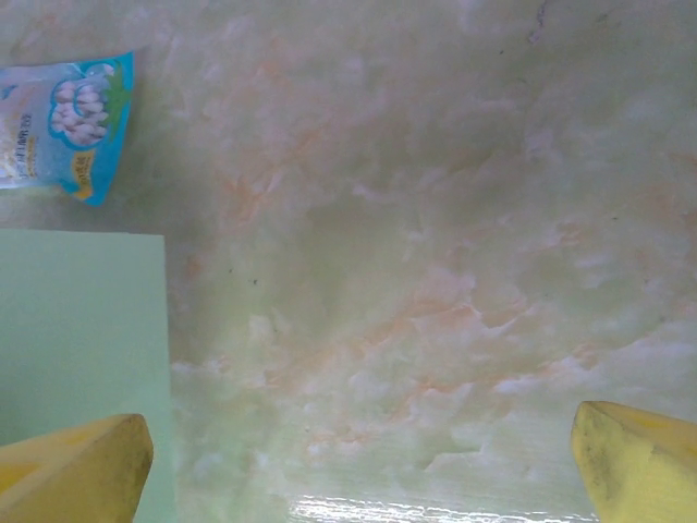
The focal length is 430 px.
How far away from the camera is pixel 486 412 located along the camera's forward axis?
0.18 metres

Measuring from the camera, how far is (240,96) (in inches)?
9.22

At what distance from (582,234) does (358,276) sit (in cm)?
9.7

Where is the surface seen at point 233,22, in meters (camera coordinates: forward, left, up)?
(0.238, 0.067, 0.136)

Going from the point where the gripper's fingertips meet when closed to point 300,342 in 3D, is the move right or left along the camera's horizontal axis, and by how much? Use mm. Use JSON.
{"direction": "left", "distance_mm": 28}

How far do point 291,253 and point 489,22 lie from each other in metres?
0.14

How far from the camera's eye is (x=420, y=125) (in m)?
0.20

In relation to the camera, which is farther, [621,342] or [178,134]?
[178,134]

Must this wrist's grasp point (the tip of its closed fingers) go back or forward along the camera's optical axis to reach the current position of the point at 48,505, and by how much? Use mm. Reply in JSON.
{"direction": "back", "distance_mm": 27}

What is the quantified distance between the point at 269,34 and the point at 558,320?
0.20m

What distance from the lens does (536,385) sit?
0.570ft

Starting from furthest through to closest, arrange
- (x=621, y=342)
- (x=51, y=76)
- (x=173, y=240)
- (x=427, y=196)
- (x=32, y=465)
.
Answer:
(x=51, y=76), (x=173, y=240), (x=427, y=196), (x=621, y=342), (x=32, y=465)

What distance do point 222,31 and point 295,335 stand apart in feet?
0.58

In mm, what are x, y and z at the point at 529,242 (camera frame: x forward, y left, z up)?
(177, -75, 8)

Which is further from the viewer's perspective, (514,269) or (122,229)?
(122,229)

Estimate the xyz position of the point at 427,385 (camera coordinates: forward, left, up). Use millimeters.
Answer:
(190, -34, -55)

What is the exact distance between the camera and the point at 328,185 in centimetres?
21.2

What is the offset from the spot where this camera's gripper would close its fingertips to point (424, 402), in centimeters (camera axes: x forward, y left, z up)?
(9.7, -3.1, -2.7)

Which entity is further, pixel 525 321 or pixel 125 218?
pixel 125 218

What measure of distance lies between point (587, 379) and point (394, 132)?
13.5 centimetres

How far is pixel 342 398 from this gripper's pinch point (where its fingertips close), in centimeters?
11.6

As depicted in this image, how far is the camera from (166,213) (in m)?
0.25

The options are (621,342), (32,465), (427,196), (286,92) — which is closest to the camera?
(32,465)

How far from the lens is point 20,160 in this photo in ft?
0.90

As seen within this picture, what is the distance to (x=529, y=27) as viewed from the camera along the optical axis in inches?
7.09

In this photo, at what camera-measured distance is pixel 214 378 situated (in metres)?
0.23

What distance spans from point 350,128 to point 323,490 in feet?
0.58
